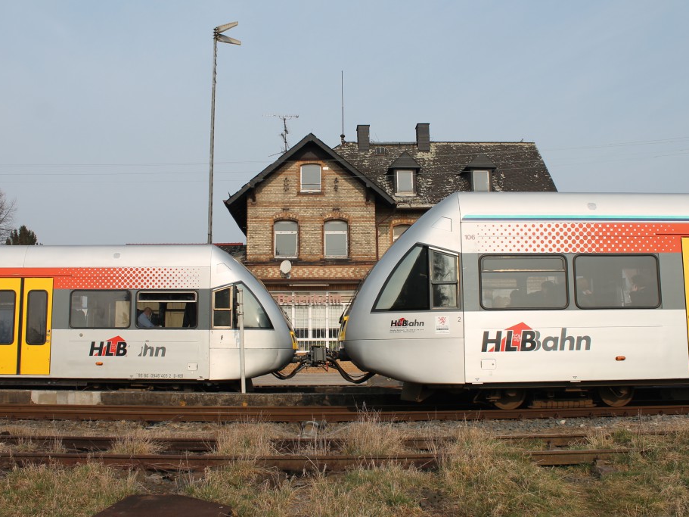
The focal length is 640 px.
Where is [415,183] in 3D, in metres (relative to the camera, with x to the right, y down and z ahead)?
(3.26, -3.43, 29.18)

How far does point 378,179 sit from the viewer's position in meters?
29.7

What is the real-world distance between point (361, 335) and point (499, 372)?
217 cm

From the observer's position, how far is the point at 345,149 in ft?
107

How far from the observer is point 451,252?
9.51m

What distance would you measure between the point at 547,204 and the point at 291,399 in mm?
5421

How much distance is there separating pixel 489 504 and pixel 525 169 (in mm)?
27459

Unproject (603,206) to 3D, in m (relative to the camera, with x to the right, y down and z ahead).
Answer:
(3.99, -0.81, 9.87)

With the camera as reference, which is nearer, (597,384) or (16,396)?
(597,384)

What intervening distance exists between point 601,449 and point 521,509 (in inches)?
87.1

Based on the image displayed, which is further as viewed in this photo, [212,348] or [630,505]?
[212,348]

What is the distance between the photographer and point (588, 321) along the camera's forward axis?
9.44m

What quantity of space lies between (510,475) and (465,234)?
170 inches

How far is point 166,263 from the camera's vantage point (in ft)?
41.3

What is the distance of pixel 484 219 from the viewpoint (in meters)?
9.60

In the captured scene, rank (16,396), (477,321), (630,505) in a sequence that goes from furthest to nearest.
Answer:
(16,396)
(477,321)
(630,505)

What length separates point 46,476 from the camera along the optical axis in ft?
19.6

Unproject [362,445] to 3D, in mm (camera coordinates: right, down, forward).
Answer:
(203, 2092, 7125)

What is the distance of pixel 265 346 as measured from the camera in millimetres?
12361

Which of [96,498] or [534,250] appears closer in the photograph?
[96,498]

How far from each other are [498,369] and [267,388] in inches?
261

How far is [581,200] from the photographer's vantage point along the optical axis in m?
9.92

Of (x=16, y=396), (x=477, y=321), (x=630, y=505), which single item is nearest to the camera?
(x=630, y=505)
